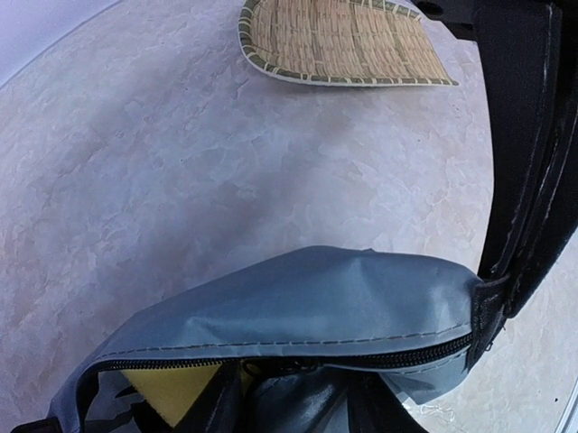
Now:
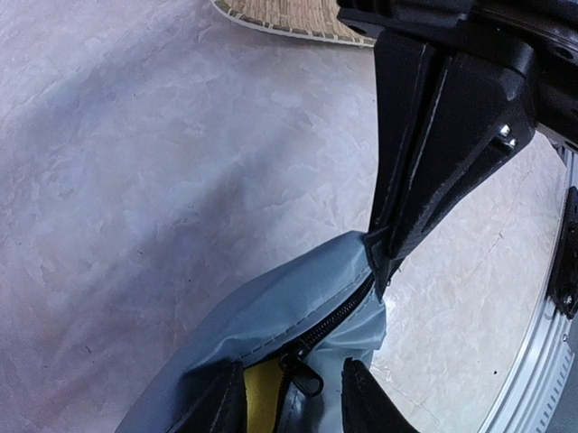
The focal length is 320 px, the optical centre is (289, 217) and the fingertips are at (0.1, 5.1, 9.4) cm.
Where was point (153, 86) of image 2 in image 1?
[198, 149]
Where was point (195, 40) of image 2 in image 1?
[235, 97]
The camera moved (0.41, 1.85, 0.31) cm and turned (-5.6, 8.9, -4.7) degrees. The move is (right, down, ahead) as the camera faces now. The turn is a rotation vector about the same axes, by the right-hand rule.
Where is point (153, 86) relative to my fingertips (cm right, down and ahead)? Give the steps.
Same point in image 1: (198, 149)
Lens distortion: too large to triangulate
Depth ≈ 22.1 cm
Right of the camera ≈ -10.8 cm
Down from the camera ≈ -10.3 cm
Offset = (right, down, depth) - fingertips = (-10.8, -10.3, 22.1) - (0.1, 5.1, 9.4) = (-10.9, -15.4, 12.7) cm
Would closing now pinch that exact spot? no
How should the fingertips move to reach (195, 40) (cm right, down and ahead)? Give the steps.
Same point in image 1: (235, 97)
Lens distortion: too large to triangulate
Depth ≈ 24.3 cm
Right of the camera ≈ -8.3 cm
Down from the camera ≈ -15.6 cm
Offset = (right, down, depth) - fingertips = (-8.3, -15.6, 24.3) - (0.1, 5.1, 9.4) = (-8.4, -20.7, 14.9) cm
Would closing now pinch that exact spot? no
